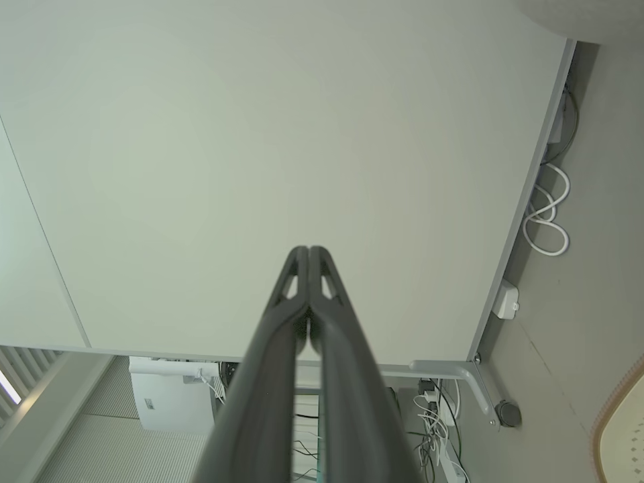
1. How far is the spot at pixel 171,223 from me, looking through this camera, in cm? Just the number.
76.7
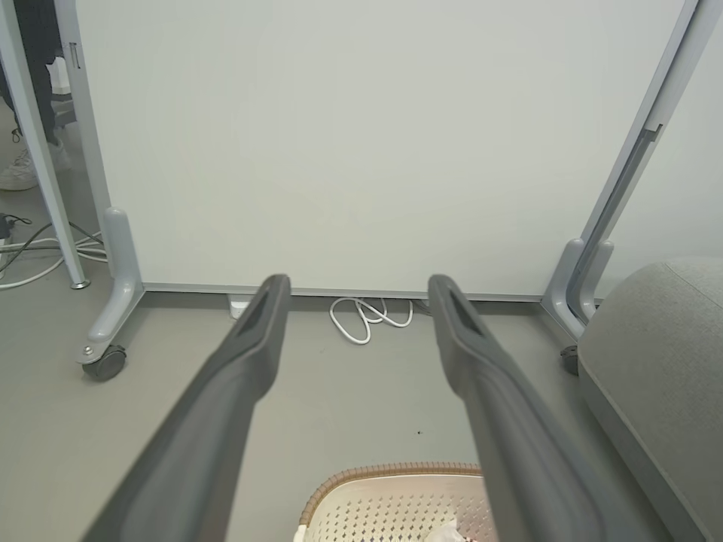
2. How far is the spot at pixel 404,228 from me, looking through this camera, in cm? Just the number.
75.2
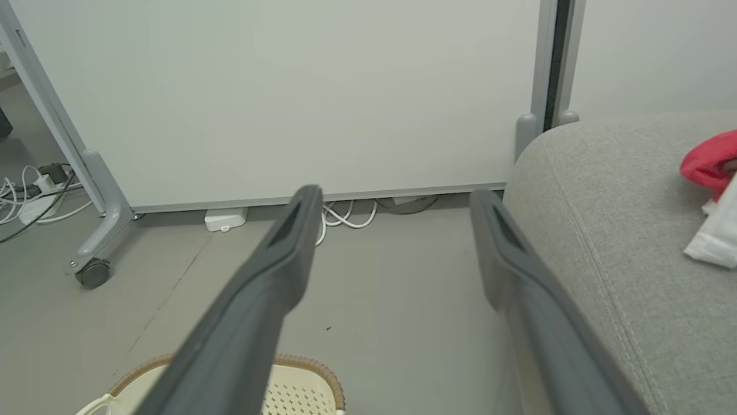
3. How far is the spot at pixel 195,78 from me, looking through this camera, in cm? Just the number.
73.3
